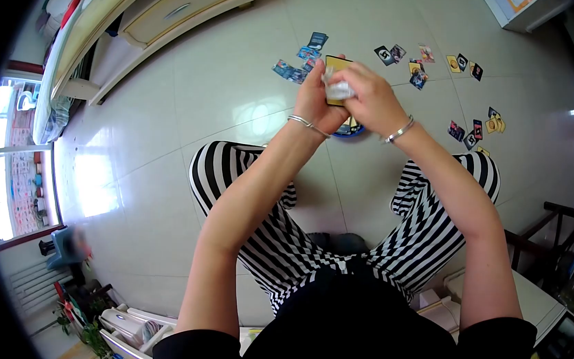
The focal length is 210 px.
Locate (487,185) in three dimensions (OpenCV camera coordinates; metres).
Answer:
(0.328, 0.012, 0.229)

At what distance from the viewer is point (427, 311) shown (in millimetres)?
500

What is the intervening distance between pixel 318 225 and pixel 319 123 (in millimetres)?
540

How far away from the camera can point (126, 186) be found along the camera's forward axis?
0.927 meters

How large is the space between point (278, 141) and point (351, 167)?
19.30 inches

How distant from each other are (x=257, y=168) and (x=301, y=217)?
495 millimetres

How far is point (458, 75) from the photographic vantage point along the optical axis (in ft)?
1.901

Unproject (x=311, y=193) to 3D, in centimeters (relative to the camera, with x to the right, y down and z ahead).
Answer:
(8.4, 5.1, 74.0)

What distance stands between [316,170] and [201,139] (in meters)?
0.496

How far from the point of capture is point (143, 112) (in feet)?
2.778

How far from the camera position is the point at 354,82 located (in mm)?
238

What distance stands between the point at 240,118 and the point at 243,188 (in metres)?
0.567

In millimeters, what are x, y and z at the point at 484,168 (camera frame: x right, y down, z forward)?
(329, -17, 237)

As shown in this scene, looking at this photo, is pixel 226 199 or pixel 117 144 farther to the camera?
pixel 117 144

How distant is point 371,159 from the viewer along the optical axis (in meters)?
0.692

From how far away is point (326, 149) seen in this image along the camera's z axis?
713mm

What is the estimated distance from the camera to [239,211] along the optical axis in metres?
0.277

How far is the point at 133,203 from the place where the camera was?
36.84 inches

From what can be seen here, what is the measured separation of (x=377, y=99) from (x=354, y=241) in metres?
0.526
